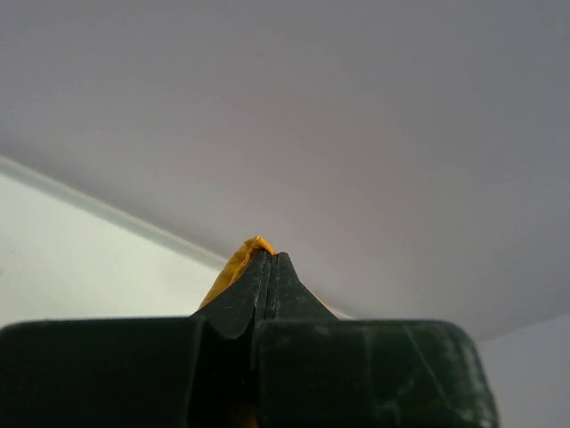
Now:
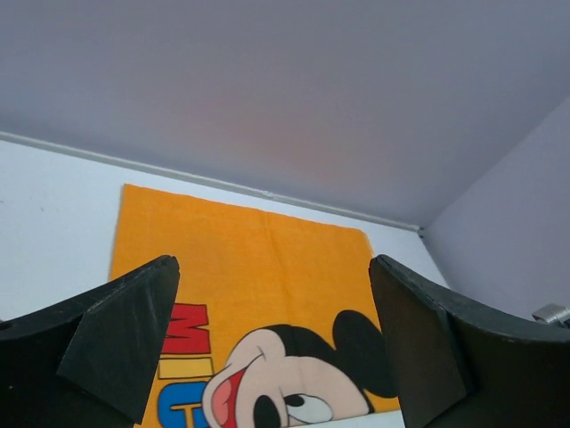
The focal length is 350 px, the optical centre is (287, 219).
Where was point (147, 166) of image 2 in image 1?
[149, 231]
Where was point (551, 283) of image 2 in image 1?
out of view
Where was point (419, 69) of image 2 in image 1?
[484, 216]
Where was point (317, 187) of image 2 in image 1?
[331, 295]
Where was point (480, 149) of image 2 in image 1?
[527, 306]
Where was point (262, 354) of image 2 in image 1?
out of view
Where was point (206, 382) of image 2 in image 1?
out of view
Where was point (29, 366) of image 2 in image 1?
on the gripper
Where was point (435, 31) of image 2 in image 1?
[517, 185]
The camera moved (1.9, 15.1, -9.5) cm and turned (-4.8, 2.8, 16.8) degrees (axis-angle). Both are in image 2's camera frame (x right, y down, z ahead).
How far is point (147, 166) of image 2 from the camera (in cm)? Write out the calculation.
Match in image 1: (149, 231)
Lens distortion: small
With the camera's turn undone = (149, 231) rotated by (4.8, -2.8, -16.8) degrees = (135, 245)
Shift in y = 245 − 166 = 79 px
Pixels from centre = 245 − 219 = 26 px
Depth = (focal length × move down − pixels from centre × move ahead) ÷ shift = (350 × 15.1 − 26 × (-9.5)) ÷ 79 = (5285 − (-247)) ÷ 79 = 5532 ÷ 79 = 70.0 cm
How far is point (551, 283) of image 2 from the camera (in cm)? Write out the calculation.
Match in image 1: out of view, so can't triangulate
Depth ≈ 77.0 cm
